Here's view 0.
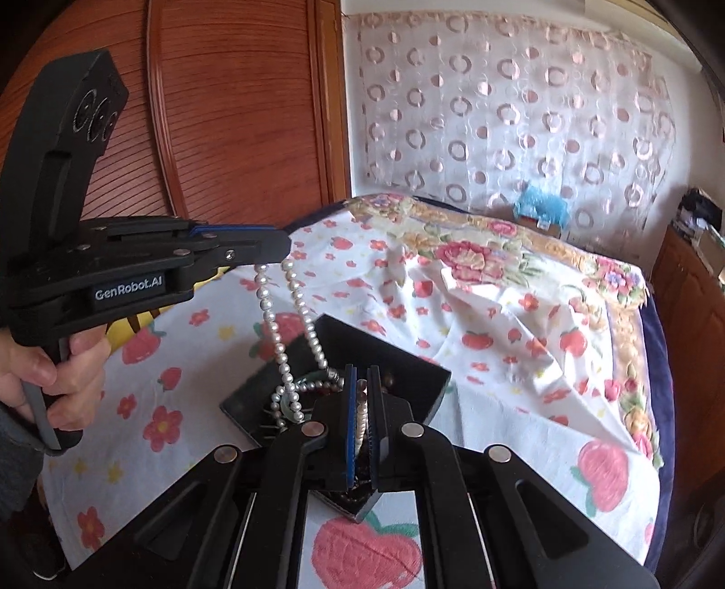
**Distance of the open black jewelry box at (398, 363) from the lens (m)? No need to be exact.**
0.22 metres, roughly.

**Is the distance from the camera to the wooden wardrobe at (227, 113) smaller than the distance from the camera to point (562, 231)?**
yes

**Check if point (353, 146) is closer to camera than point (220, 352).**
no

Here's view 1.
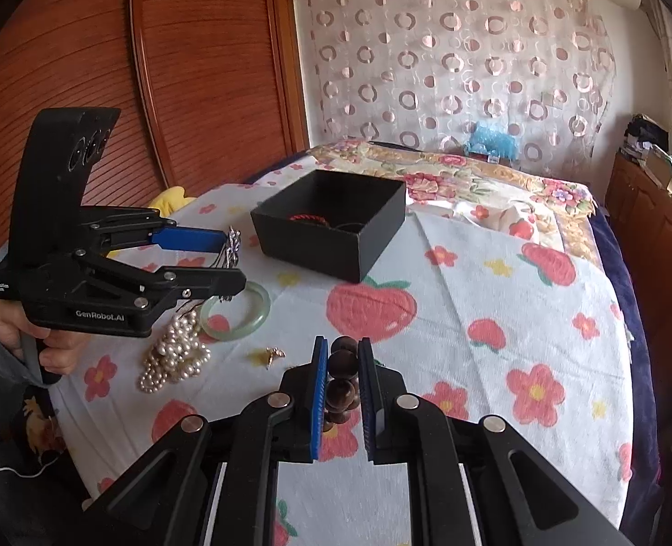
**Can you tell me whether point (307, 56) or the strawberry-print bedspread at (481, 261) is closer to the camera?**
The strawberry-print bedspread at (481, 261), I think.

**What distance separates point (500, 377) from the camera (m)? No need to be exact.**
Maybe 0.17 metres.

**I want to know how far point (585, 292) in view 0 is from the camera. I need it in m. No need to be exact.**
Roughly 0.76 metres.

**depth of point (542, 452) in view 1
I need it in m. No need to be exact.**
I'd say 0.12 metres.

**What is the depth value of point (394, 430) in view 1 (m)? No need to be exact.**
0.07 metres, roughly.

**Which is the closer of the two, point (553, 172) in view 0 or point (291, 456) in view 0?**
It's point (291, 456) in view 0.

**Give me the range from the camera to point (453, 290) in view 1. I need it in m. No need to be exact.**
The camera is 0.25 metres from point (453, 290) in view 1.

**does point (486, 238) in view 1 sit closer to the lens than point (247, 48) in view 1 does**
yes

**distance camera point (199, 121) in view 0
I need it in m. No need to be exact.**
0.62 metres from the camera.

